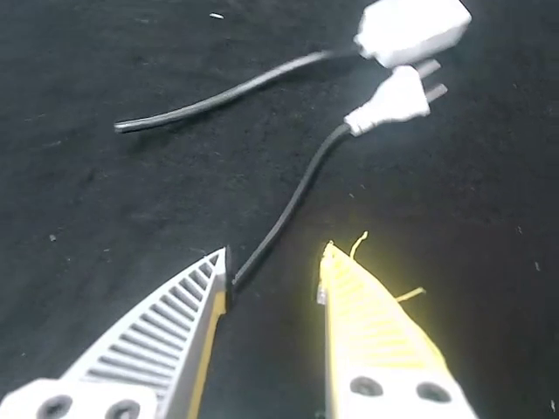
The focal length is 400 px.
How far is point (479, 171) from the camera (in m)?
0.189
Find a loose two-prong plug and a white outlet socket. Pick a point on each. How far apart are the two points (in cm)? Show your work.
Loose two-prong plug: pixel (395, 98), depth: about 18.7 cm
White outlet socket: pixel (410, 26), depth: about 19.7 cm
Gap in the image plane: about 3.9 cm
Depth gap = 19.7 - 18.7 = 1.0 cm
Straight-line distance = sqrt(gap in the image plane^2 + depth gap^2) = sqrt(3.9^2 + 1.0^2) = 4.0 cm
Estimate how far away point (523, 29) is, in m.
0.228
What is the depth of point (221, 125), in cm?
19.0
